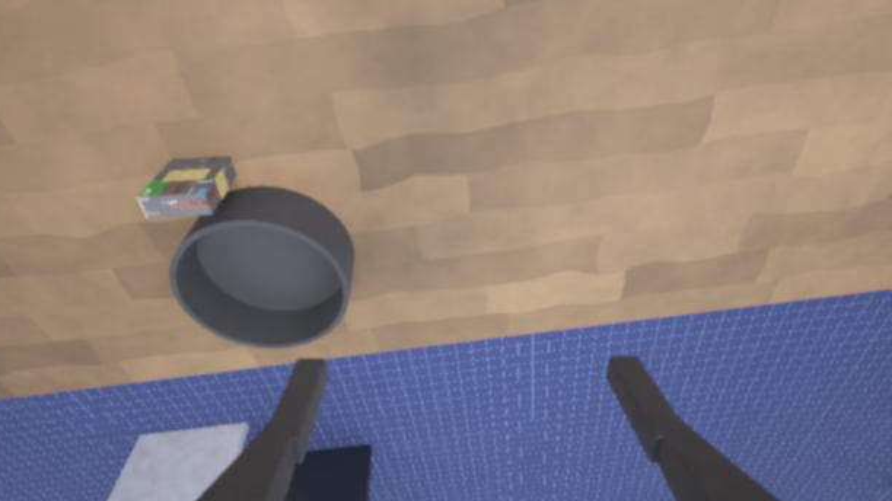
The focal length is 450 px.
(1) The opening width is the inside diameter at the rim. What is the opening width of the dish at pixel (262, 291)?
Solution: about 13.2cm
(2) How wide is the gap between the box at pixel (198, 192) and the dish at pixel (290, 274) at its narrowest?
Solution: about 1.2cm
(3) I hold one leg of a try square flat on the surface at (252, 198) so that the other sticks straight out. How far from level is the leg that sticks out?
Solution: about 0 degrees
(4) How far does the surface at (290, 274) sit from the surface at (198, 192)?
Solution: about 13.1cm
